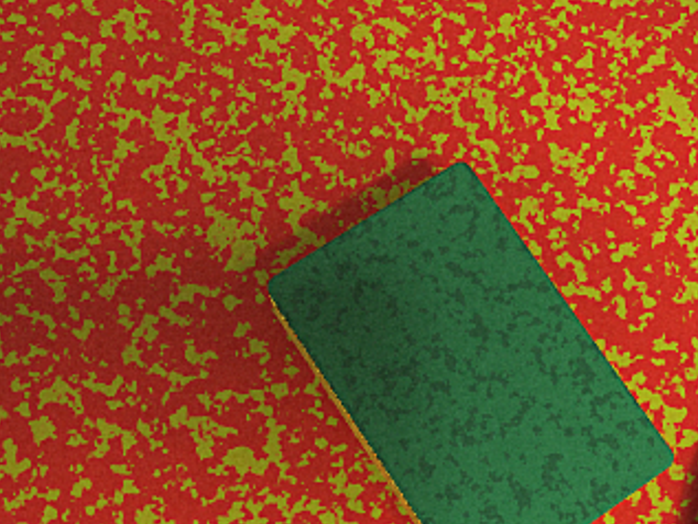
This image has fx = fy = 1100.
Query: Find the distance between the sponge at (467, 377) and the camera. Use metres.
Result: Depth: 0.28 m.
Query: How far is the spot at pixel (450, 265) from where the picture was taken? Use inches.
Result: I'd estimate 11 in.
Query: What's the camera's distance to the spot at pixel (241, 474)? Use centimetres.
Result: The depth is 30 cm.
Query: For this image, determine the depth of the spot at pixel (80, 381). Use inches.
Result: The spot at pixel (80, 381) sits about 12 in away.
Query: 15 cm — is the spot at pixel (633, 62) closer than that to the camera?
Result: No
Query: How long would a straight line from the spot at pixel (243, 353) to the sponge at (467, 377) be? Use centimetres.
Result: 7 cm
